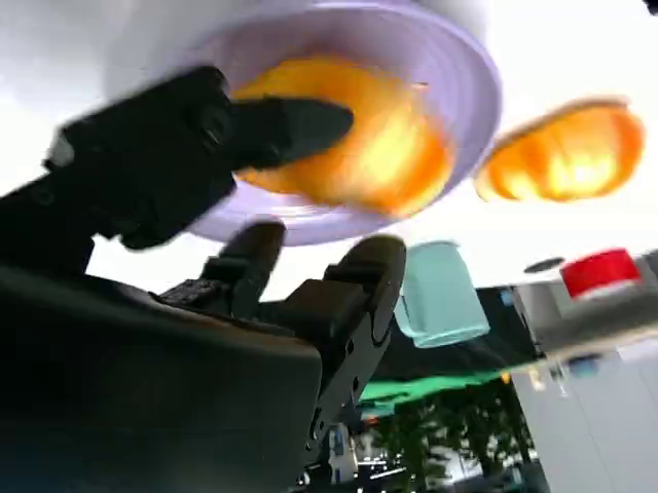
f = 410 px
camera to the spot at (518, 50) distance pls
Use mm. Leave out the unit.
199
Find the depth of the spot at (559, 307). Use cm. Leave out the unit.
184.0
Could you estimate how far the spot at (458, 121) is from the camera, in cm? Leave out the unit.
22.5
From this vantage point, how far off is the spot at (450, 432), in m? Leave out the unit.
3.857
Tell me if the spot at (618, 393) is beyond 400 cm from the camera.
nope
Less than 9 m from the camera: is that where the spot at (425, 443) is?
yep
